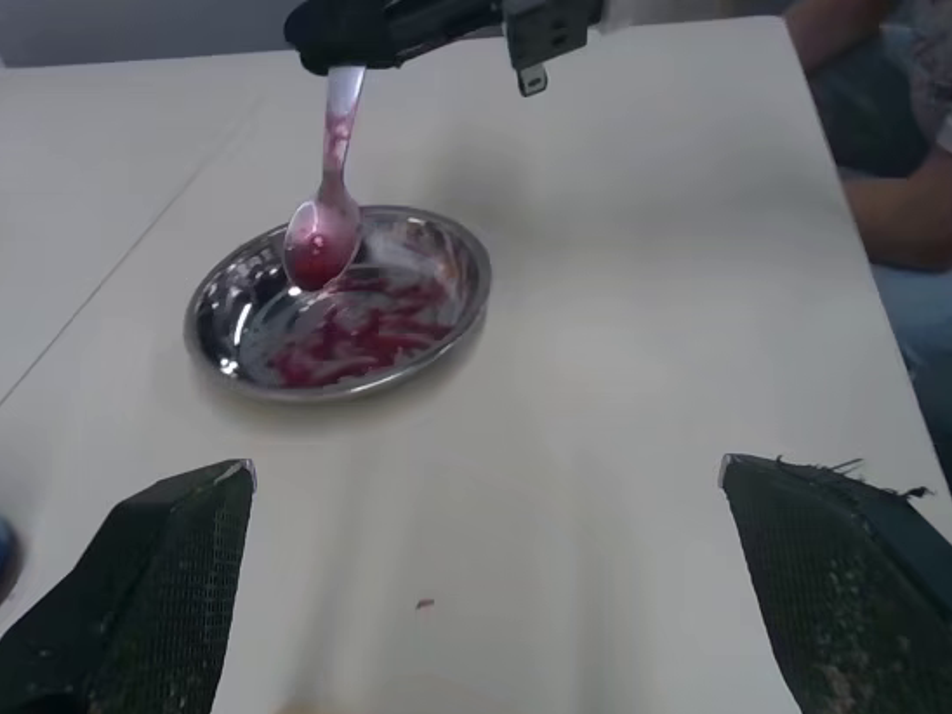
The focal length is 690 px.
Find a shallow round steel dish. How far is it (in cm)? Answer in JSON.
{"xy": [351, 339], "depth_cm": 32.0}
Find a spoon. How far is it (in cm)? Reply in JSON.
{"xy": [323, 230], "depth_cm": 29.6}
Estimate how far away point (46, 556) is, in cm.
26.0
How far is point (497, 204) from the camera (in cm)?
38.9
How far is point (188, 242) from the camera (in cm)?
41.0
